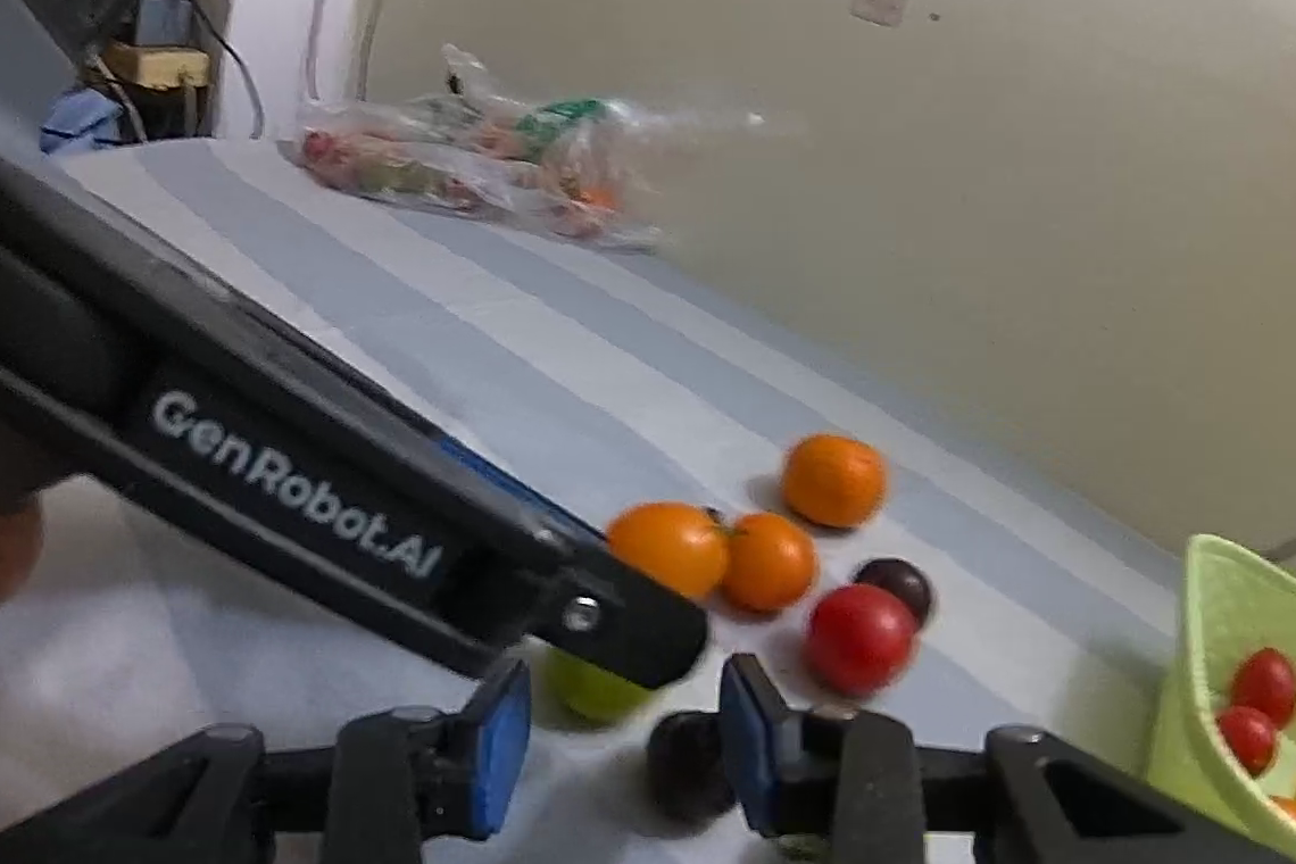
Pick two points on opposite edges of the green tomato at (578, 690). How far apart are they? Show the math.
True span ≈ 2.3 cm
Edge pixels: (545, 675), (632, 714)
Span in pixels = √((632 − 545)² + (714 − 675)²) = 95 px
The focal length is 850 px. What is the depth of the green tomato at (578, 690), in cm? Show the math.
Depth = focal length × true span / span in pixels = 850 × 2.3 / 95 = 20.6 cm
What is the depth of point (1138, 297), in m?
0.39
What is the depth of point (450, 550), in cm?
9.4
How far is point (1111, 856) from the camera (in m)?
0.06
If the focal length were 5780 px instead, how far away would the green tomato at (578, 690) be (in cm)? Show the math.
Depth = focal length × true span / span in pixels = 5780 × 2.3 / 95 = 139.9 cm
